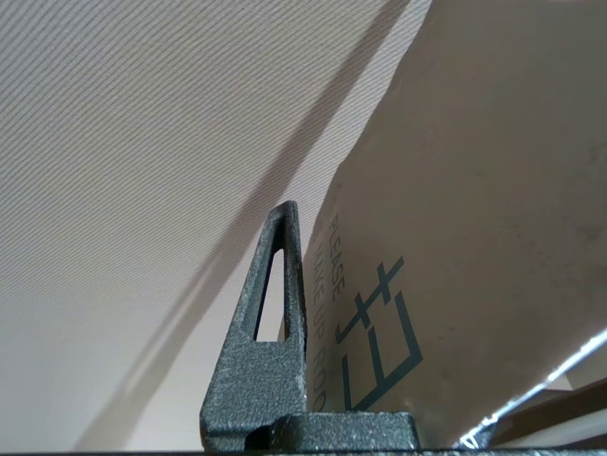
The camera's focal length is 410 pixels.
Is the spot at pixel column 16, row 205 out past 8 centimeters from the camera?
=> yep
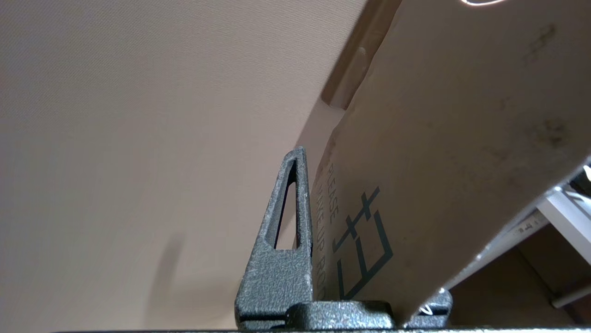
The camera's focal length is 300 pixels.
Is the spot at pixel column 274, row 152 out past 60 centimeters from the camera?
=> nope
